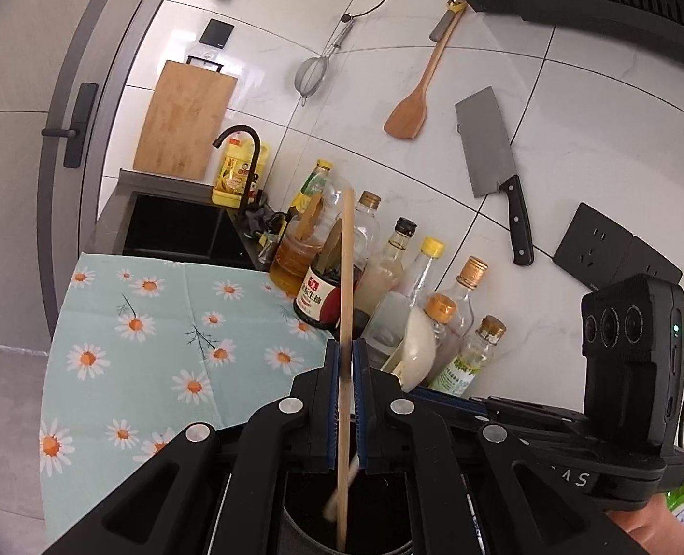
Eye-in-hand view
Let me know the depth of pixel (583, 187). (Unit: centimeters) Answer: Around 27.9 cm.
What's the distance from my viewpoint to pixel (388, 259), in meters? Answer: Around 0.471 m.
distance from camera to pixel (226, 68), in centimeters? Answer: Around 72.3 cm.
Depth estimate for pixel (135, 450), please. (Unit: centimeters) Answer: Around 20.8 cm.
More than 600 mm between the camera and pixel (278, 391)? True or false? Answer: False.
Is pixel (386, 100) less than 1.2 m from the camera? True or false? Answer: True.
